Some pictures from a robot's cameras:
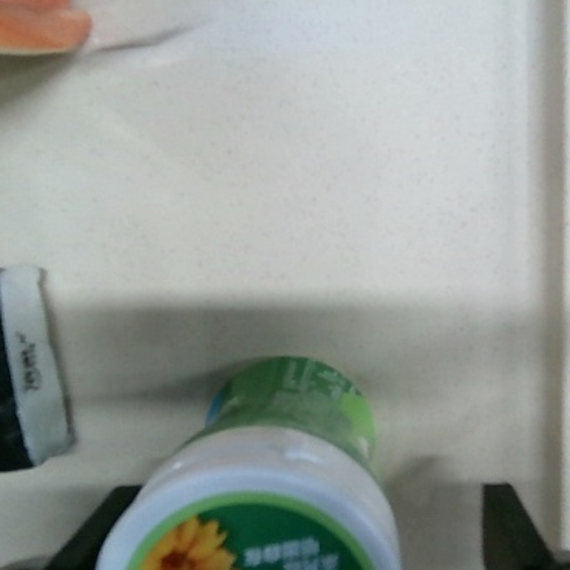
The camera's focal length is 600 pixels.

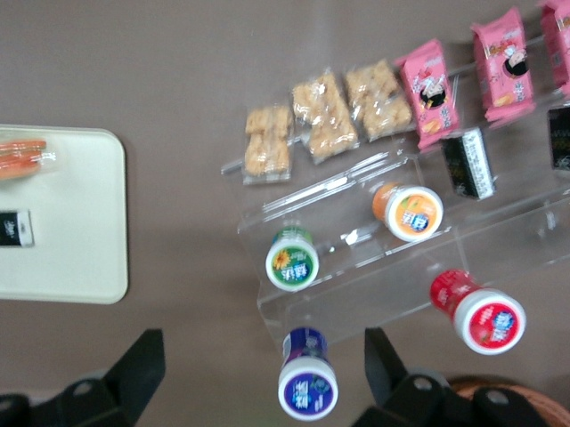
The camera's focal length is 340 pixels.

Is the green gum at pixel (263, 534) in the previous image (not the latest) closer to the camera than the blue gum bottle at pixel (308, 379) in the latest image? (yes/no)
Yes.
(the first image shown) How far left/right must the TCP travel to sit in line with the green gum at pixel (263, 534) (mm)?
6 millimeters to the left.
